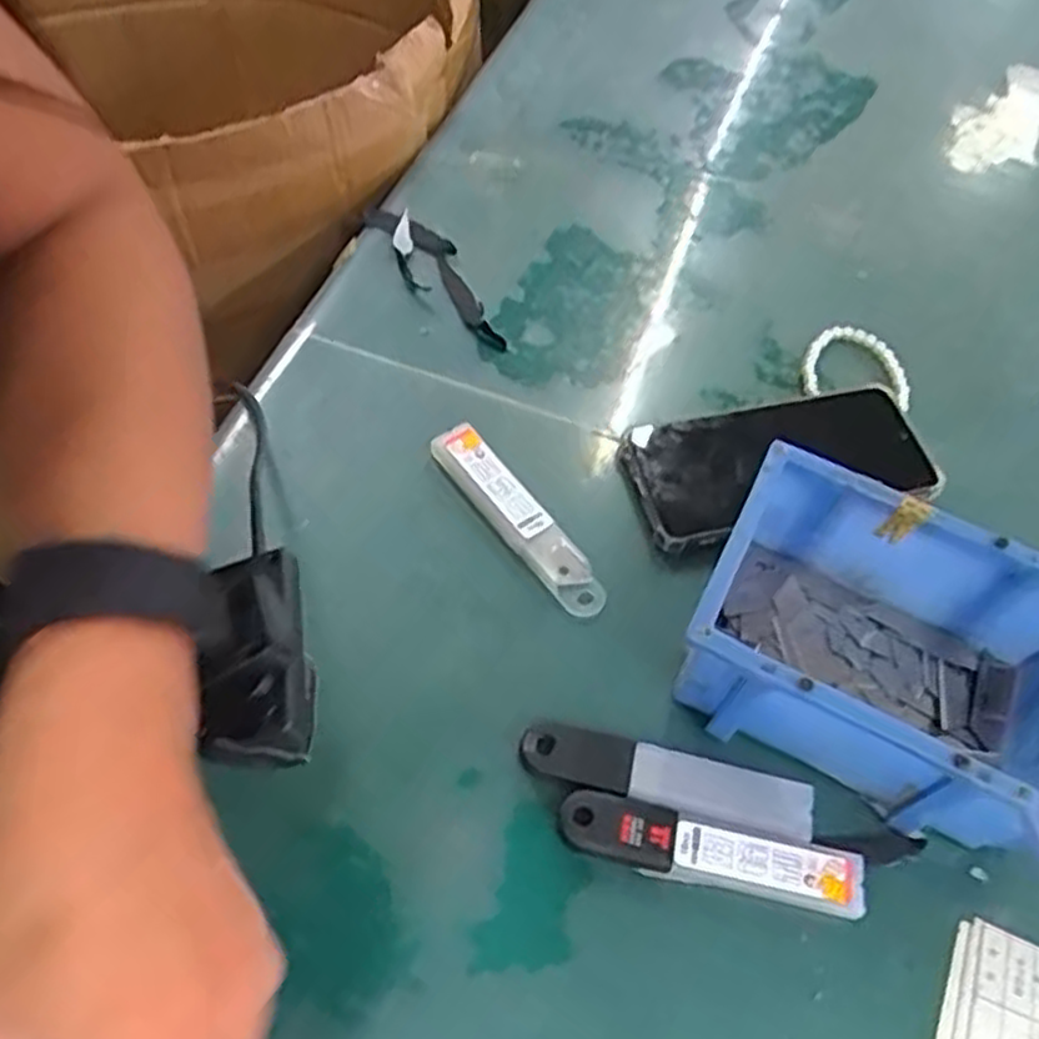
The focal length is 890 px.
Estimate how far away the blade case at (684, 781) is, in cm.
39.1
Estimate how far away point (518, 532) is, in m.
0.454
